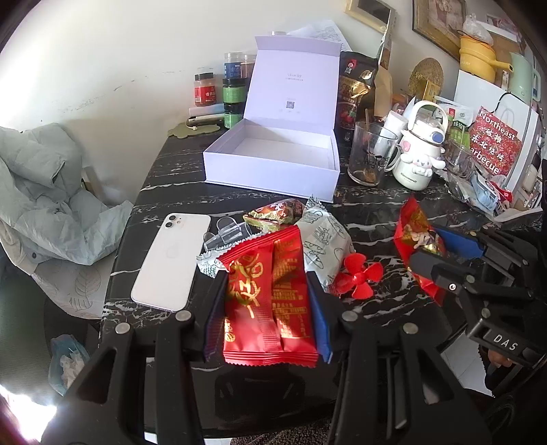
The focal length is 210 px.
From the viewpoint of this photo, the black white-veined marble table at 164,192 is 341 mm away.
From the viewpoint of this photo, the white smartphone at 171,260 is 228 mm away.
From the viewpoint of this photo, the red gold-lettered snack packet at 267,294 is 94 mm away.
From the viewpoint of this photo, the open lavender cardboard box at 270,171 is 320 mm away.
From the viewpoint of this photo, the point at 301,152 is 461 mm away.
